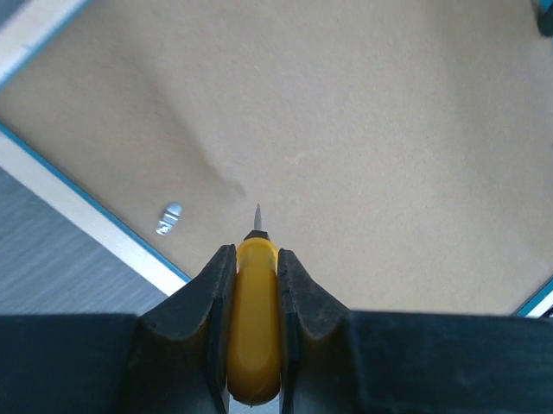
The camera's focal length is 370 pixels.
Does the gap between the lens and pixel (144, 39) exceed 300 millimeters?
no
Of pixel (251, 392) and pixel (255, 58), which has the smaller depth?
pixel (251, 392)
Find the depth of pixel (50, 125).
approx. 197 millimeters
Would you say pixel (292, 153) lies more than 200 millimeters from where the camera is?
yes
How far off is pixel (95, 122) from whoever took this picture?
approx. 203 millimeters
